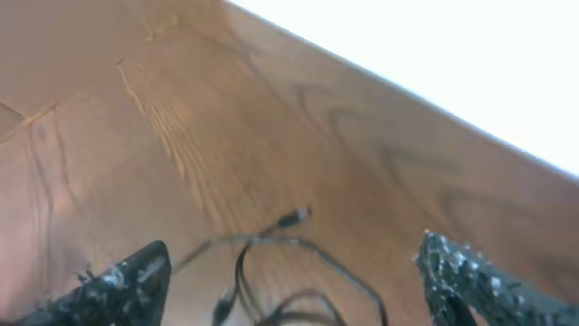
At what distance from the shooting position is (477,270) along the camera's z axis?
2.78 inches

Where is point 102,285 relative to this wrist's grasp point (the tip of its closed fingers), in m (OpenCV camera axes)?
(-0.042, -0.006, -0.028)

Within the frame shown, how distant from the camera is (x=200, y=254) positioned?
0.41m

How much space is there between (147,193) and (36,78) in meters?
0.52

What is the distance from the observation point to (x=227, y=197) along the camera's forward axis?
441 millimetres

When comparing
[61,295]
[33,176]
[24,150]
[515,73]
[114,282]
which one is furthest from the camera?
[24,150]

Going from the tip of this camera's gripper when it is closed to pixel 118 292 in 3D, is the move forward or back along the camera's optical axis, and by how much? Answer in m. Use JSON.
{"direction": "back", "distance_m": 0.025}

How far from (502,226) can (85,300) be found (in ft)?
1.23

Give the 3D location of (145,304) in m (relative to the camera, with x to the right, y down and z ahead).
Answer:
(-0.041, 0.041, 0.084)

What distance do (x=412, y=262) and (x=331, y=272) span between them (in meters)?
0.09

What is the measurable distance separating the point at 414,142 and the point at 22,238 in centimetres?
69.2

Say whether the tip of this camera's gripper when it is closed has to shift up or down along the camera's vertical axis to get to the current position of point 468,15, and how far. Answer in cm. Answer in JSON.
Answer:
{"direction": "up", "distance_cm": 18.4}

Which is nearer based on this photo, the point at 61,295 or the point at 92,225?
the point at 61,295

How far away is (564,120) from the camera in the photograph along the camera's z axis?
0.29 m

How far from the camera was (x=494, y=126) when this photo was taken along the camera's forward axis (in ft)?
1.19

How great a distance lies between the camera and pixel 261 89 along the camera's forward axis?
0.55 metres

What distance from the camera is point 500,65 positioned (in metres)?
0.30

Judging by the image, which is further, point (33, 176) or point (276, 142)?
point (33, 176)

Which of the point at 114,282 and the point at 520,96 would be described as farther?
the point at 520,96

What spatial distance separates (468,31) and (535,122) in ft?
0.40

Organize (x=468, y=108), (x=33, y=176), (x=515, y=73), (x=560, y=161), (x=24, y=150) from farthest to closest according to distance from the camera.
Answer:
(x=24, y=150) > (x=33, y=176) > (x=468, y=108) > (x=560, y=161) > (x=515, y=73)

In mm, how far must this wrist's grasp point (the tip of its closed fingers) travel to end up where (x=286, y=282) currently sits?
278

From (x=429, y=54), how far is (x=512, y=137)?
0.464 feet

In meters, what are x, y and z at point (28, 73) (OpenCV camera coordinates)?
(-0.625, -0.212, 0.705)

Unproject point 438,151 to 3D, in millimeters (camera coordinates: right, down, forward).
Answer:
(197, -13, 381)

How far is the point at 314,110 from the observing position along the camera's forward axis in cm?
48.2

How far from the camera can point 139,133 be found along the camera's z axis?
59.0cm
